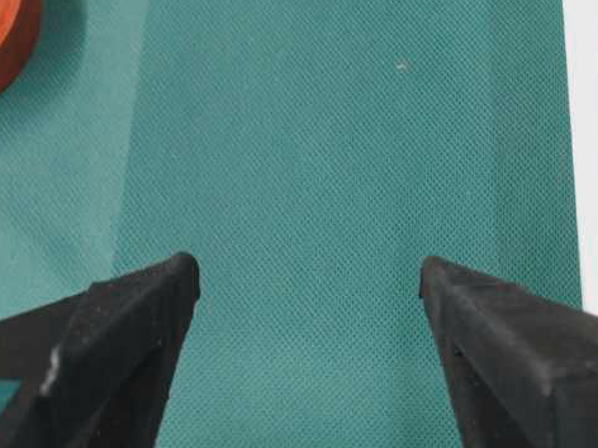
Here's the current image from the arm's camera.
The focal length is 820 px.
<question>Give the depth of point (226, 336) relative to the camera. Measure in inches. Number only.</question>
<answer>9.6</answer>
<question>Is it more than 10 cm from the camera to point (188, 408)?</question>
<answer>yes</answer>
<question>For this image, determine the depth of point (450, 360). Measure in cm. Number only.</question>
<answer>13.7</answer>
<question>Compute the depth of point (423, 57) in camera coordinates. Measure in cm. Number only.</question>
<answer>25.9</answer>
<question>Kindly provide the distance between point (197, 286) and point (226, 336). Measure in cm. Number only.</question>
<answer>8.9</answer>
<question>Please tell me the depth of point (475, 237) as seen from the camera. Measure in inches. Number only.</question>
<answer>9.8</answer>
